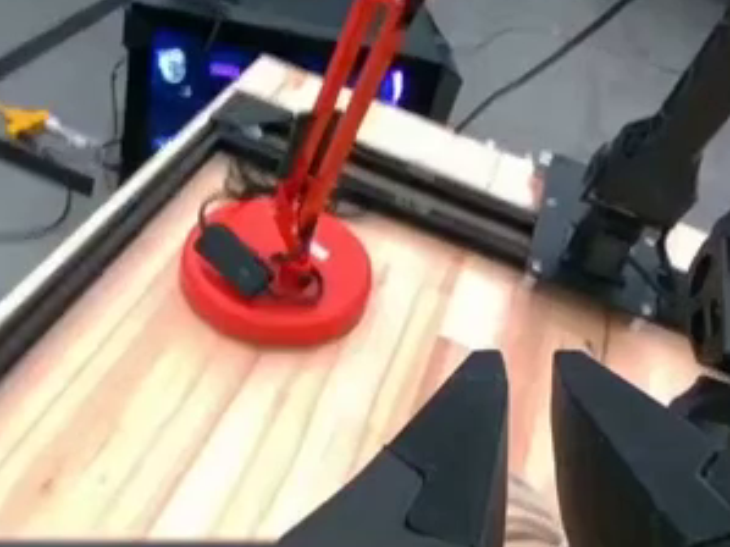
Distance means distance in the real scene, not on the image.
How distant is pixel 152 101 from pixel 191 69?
0.341ft

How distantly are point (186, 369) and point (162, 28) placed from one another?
925mm

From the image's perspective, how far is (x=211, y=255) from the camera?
1.938 ft

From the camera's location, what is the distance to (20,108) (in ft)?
7.260

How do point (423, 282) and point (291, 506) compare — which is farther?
point (423, 282)

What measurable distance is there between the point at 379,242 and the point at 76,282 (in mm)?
252

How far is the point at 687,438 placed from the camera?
0.249 ft

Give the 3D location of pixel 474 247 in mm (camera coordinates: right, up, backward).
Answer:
(105, 24, -738)

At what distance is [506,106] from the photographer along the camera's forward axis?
2751 mm

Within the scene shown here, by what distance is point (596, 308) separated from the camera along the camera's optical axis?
2.350 feet

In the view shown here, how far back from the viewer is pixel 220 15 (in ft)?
4.293

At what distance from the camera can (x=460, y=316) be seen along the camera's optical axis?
0.668 meters

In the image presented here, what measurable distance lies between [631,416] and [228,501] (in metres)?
0.451

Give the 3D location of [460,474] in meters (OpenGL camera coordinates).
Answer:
(0.009, -0.018, -0.070)

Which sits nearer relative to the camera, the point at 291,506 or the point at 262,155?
the point at 291,506

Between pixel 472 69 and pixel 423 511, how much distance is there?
296.0 cm

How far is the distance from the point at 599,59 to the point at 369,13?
9.888 ft

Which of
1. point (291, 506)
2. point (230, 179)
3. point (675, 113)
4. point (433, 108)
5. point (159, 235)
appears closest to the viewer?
point (291, 506)

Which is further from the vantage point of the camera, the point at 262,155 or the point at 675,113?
the point at 262,155

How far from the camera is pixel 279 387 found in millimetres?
574

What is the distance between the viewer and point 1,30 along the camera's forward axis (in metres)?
2.467

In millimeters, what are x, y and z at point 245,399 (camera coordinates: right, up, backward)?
(-80, -86, -561)

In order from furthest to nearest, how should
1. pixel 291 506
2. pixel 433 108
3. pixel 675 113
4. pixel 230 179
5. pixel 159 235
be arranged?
pixel 433 108, pixel 230 179, pixel 159 235, pixel 675 113, pixel 291 506
